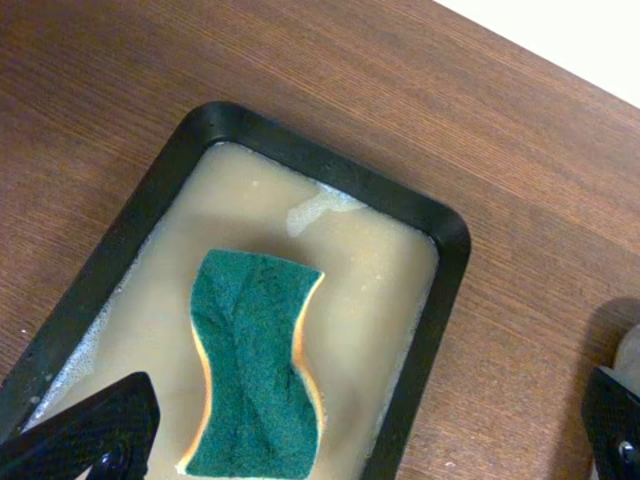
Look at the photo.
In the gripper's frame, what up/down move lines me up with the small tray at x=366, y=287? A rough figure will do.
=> down 8 cm
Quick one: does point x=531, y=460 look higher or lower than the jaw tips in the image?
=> lower
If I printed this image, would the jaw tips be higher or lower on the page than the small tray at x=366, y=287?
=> lower
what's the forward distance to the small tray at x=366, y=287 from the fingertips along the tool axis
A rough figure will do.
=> 17 cm
